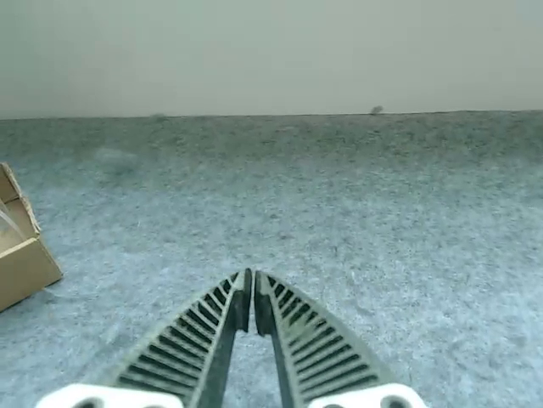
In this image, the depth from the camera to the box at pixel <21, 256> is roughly 25.6 centimetres.
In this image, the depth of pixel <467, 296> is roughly 23.7 centimetres.
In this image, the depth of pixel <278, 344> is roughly 9.7 centimetres.
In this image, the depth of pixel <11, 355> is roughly 23.7 centimetres.
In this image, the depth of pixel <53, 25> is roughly 44.4 centimetres.
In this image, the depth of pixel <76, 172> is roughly 40.5 centimetres.
